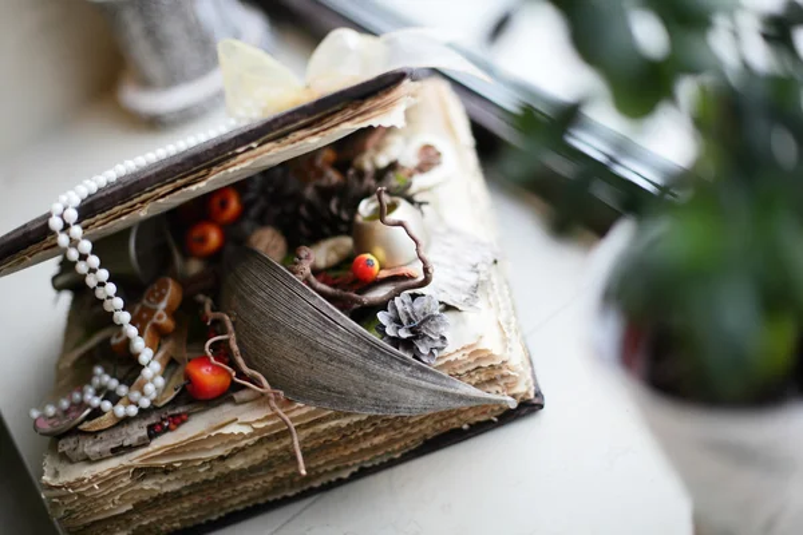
Q: Ignore everything else; how wide is the pine cone at pixel (414, 327)?
A: 25 millimeters
Q: What is the maximum extent of the dried twig at pixel (249, 372)?
A: 75 millimeters
Q: Give me the depth of the pine cone at pixel (414, 327).
A: 474 millimeters
